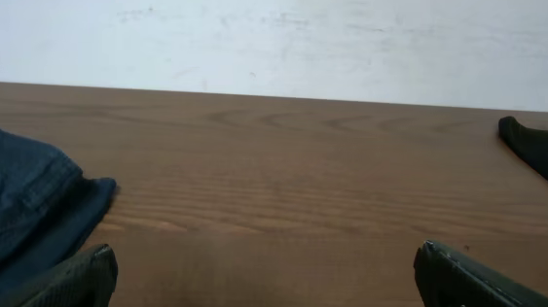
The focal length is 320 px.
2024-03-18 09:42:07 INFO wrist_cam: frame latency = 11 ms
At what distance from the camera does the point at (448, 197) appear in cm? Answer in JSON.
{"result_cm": 39.9}
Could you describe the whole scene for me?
A brown wood-grain surface fills most of the view, with a pale, slightly marked surface beyond its far edge. Dark blue fabric lies at the left, and a black item that looks like cloth pokes in at the right. Two dark gripper fingers show in the bottom corners.
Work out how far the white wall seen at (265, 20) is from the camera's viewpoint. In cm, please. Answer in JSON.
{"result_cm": 52.9}
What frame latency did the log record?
The log recorded a frame latency of 11 ms.
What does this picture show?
It shows a mostly bare brown wooden surface with dark blue fabric on the left, a black item at the right edge and two dark gripper fingers at the bottom.
